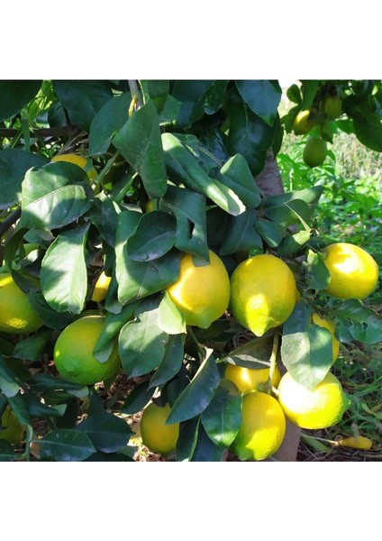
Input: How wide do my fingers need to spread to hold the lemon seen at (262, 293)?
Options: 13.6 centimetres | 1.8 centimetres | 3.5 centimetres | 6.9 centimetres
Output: 6.9 centimetres
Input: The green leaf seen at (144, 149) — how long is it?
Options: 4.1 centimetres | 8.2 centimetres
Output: 8.2 centimetres
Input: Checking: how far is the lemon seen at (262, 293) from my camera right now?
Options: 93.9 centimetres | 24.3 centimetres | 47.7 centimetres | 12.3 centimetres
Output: 93.9 centimetres
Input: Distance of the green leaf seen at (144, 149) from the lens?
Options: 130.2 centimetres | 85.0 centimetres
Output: 85.0 centimetres
